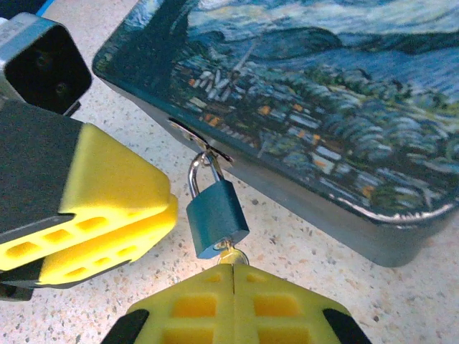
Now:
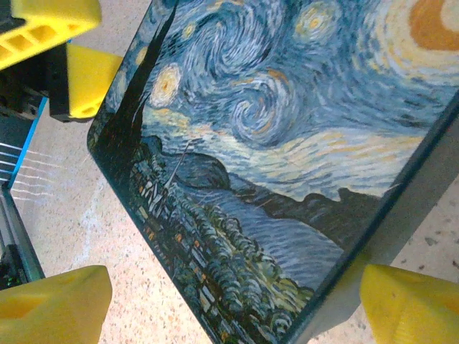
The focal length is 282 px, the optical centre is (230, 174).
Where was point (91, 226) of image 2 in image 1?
hidden
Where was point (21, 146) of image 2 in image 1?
out of view
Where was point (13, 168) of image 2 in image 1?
out of view
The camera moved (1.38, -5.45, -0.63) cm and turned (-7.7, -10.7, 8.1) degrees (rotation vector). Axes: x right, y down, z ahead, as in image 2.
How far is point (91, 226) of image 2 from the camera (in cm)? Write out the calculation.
In image 1: hidden, so can't triangulate
Depth ≈ 30.6 cm
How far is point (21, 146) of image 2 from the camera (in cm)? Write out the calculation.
In image 1: out of view, so can't triangulate
Depth ≈ 59.6 cm
